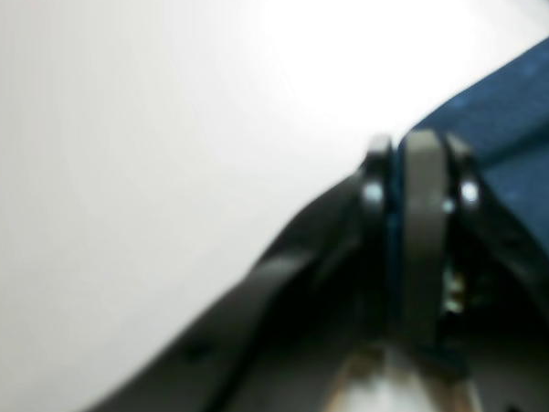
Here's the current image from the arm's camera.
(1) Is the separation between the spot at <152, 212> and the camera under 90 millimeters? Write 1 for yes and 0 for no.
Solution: 0
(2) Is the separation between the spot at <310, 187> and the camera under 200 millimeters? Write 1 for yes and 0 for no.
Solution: 1
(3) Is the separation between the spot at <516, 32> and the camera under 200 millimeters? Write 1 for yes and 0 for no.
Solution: 1
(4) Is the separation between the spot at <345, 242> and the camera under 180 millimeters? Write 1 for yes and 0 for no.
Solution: 1
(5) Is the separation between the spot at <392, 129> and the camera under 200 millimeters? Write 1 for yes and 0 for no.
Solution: 1
